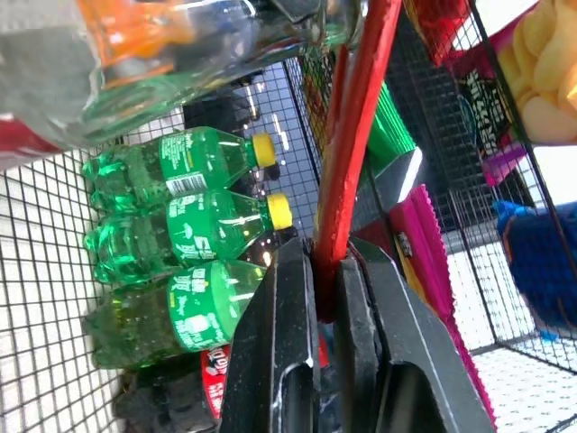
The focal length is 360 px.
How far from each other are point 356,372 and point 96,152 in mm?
343

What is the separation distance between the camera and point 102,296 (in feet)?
0.88

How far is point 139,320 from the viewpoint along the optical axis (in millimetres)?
243

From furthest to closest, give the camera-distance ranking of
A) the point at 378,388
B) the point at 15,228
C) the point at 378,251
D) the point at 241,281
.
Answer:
1. the point at 241,281
2. the point at 15,228
3. the point at 378,251
4. the point at 378,388

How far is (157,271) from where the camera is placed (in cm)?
28.0

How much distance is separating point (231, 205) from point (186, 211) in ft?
0.12

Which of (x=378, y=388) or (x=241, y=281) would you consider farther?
(x=241, y=281)

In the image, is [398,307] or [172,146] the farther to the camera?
[172,146]

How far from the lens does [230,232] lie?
0.919 feet

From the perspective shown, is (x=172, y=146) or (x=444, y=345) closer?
(x=444, y=345)

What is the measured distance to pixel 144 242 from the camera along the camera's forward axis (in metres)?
0.27

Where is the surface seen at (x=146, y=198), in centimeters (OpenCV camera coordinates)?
(-11.2, -1.4, 28.7)

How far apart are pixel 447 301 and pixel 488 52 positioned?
0.19m

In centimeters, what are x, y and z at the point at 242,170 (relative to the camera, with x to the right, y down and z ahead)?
(-3.6, -3.8, 30.5)

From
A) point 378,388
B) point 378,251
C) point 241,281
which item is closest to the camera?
point 378,388

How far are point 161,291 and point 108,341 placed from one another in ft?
0.16

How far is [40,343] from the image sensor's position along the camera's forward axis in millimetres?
198

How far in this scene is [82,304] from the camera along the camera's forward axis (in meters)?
0.25

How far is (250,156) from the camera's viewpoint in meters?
0.30

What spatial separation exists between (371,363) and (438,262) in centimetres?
12.0

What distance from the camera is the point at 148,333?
0.24 meters

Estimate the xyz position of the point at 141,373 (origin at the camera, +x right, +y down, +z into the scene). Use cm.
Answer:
(-10.9, 11.9, 26.7)
